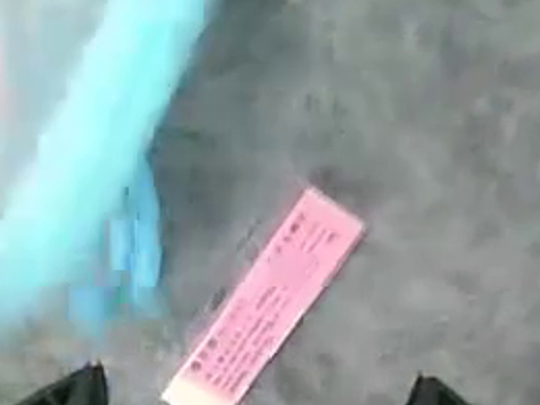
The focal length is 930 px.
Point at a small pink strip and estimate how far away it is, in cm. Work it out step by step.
Position in the image: (262, 308)
Endpoints: (233, 290), (291, 330)
Size in the image = sqrt((291 - 233)^2 + (330 - 290)^2) = 70 px
True size: about 1.7 cm
Depth = focal length * true size / size in the image = 930 * 1.7 / 70 = 22.6 cm
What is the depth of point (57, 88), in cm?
20.9
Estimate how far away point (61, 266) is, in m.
0.220
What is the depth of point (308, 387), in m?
0.230
